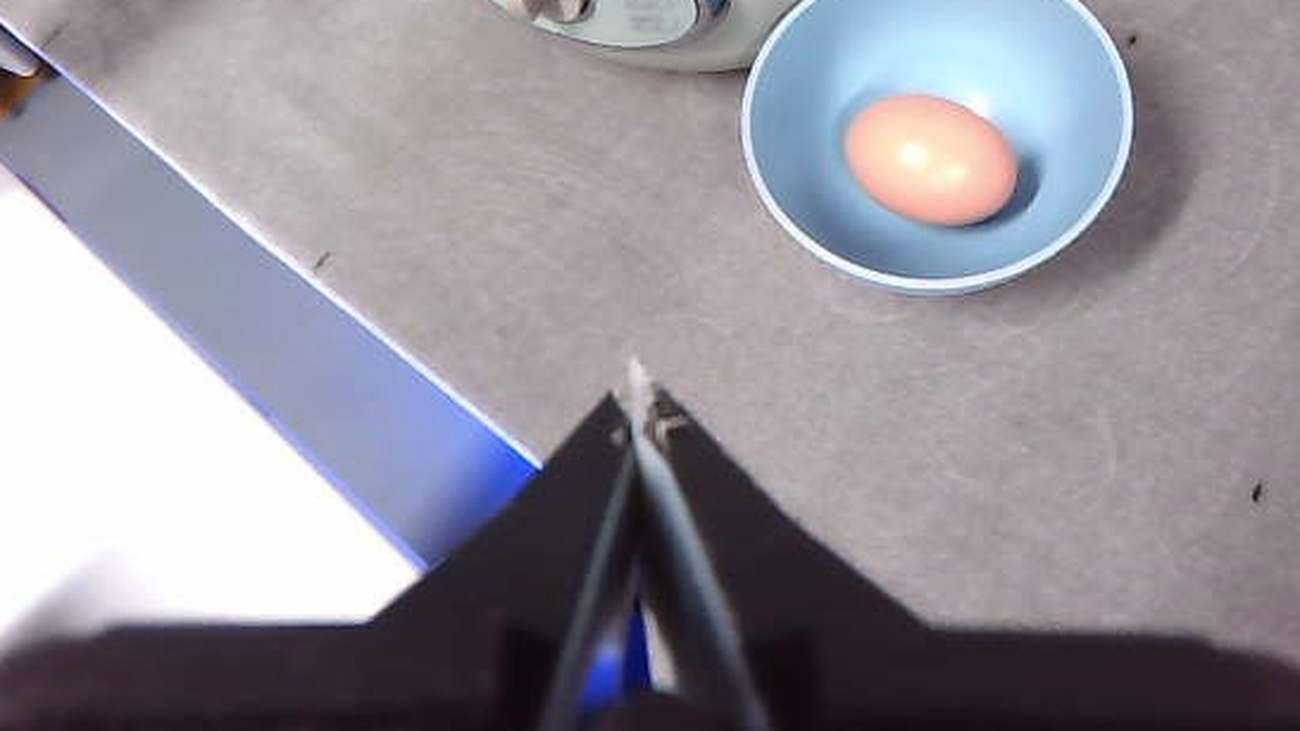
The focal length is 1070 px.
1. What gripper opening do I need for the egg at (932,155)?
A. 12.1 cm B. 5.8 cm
B
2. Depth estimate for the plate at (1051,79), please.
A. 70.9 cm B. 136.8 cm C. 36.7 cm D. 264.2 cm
C
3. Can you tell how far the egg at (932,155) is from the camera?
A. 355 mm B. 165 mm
A
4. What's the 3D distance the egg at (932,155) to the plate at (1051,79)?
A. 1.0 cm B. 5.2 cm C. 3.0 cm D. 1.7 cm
B
